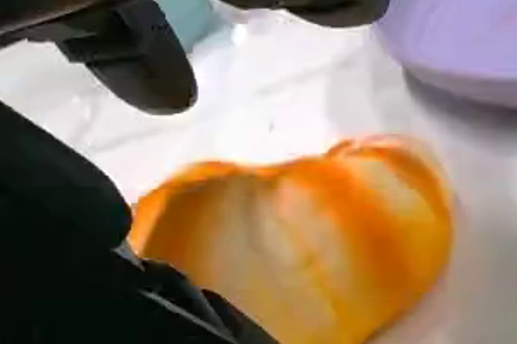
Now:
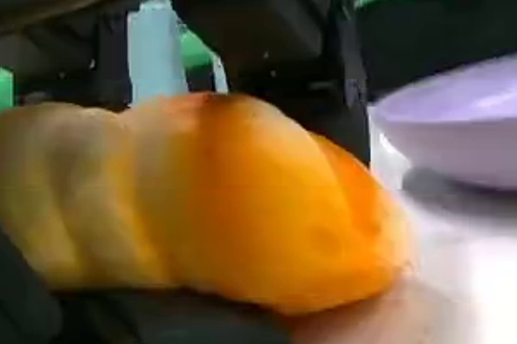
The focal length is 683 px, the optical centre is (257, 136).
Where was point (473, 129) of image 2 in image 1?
[443, 79]
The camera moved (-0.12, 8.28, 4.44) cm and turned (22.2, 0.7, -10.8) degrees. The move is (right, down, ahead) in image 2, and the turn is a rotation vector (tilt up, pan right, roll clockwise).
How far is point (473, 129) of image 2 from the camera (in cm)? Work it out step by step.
Match in image 1: (443, 79)
Lens distortion: small
With the camera's turn undone = (443, 79) rotated by (-22.2, -0.7, 10.8) degrees = (426, 387)
Shift in y = 387 - 129 = 258 px
Pixels from centre = 387 - 136 = 251 px
Depth = (focal length × move down - pixels from centre × move ahead) / shift = (683 × 8.28 - 251 × 4.44) / 258 = (5655.24 - 1114.44) / 258 = 4540.8 / 258 = 17.6 cm
